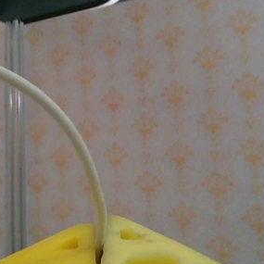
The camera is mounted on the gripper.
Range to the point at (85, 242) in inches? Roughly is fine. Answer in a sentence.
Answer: I'd estimate 3 inches.
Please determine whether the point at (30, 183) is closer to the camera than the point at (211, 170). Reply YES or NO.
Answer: NO.
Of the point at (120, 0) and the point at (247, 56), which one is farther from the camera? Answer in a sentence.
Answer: The point at (120, 0) sits farther back.
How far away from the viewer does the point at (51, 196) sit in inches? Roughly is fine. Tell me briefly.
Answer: Estimated at 34 inches.
